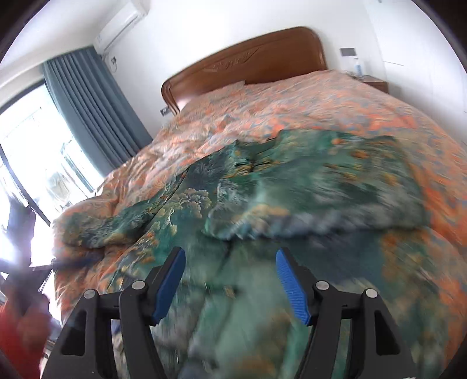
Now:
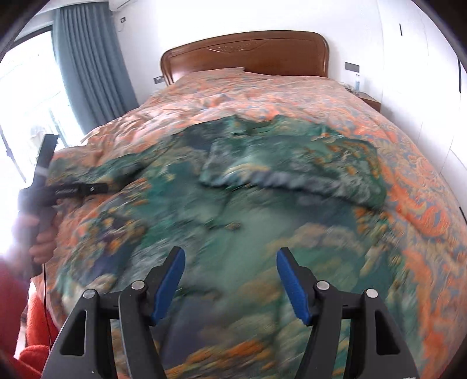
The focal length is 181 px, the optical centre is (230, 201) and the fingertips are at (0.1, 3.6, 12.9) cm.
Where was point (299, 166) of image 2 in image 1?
[326, 195]
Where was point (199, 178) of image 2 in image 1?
[202, 229]
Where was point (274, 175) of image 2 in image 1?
[297, 219]
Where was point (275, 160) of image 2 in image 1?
[294, 195]
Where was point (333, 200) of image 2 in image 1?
[357, 234]
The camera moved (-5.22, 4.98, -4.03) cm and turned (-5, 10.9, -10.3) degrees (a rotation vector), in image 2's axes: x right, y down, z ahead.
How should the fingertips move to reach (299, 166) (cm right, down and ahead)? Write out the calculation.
Match in image 1: (326, 195)
Lens distortion: too large to triangulate
Depth by eye ~ 29.3 cm
Right of the camera ~ 12.1 cm
Down from the camera ~ -6.1 cm
Offset = (right, down, depth) - fingertips = (12.1, -6.1, 29.3) - (0.1, 3.6, 12.9) = (12.0, -9.7, 16.4) cm
Would closing now pinch that exact spot? no
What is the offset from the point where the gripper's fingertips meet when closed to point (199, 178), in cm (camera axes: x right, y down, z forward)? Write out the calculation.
Match in image 1: (202, 229)
Lens distortion: small
Corrected for the turn = (202, 229) rotated by (5, -10.9, 10.3) degrees = (162, 205)
Shift in x = 162 - 199 = -37 px
Pixels from centre = 162 - 230 = -68 px
Depth = (focal length * move right - pixels from centre * move ahead) / shift = (181 * (-5.22) - (-68) * (-4.03)) / (-37) = (-944.82 - 274.04) / (-37) = -1218.86 / (-37) = 32.9 cm
Right of the camera = (x - centre x) * depth / focal length = (199 - 230) * 32.9 / 181 = -5.6 cm
Down from the camera = (y - centre y) * depth / focal length = (178 - 201) * 32.9 / 181 = -4.2 cm
Offset = (right, down, depth) - fingertips = (-5.6, -4.2, 32.9) - (0.1, 3.6, 12.9) = (-5.7, -7.8, 20.0) cm
Would closing now pinch that exact spot? no
